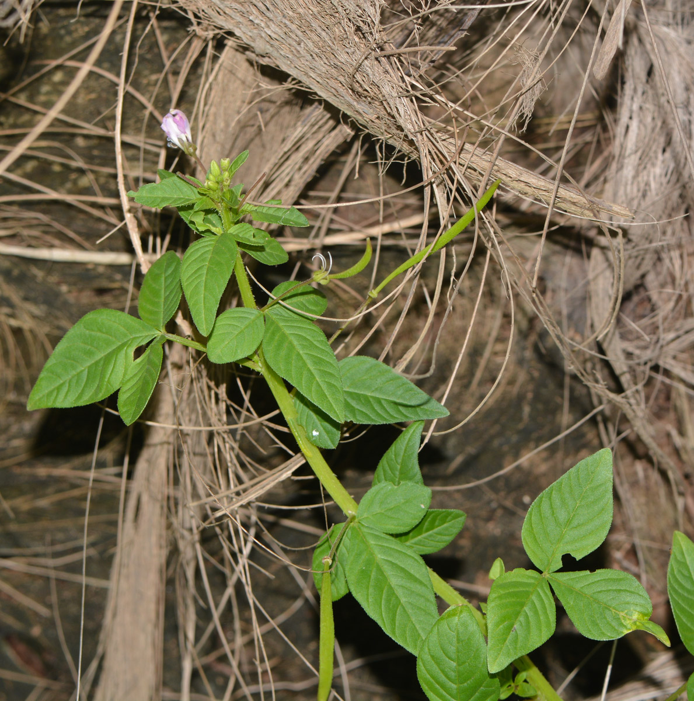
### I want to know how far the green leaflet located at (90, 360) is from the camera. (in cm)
about 24.6cm

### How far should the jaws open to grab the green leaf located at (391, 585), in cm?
about 1.9cm

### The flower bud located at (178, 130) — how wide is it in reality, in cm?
about 0.7cm

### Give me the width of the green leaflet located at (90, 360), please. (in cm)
about 2.0cm

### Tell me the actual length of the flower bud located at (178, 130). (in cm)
about 1.2cm

